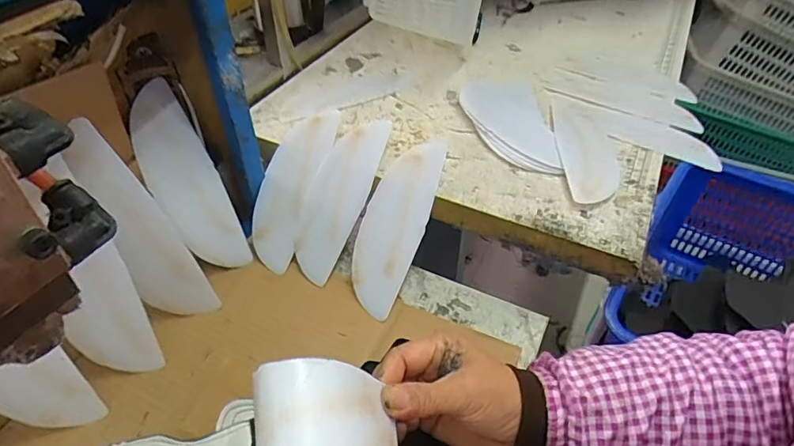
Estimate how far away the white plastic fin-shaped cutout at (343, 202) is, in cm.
60.6
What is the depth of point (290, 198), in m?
0.616
